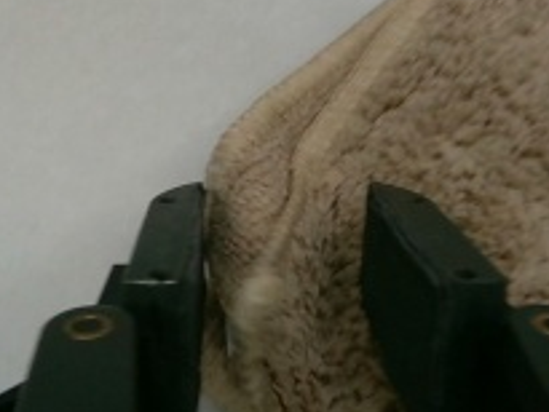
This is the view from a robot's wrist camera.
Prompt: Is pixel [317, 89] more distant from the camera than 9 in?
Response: Nope.

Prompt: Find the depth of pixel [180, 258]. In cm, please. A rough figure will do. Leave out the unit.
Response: 7

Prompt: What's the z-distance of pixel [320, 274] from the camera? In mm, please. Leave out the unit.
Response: 99

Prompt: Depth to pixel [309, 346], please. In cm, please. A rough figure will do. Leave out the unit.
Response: 9

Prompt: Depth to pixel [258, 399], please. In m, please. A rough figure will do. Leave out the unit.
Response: 0.09

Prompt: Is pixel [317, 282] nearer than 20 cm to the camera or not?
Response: Yep.

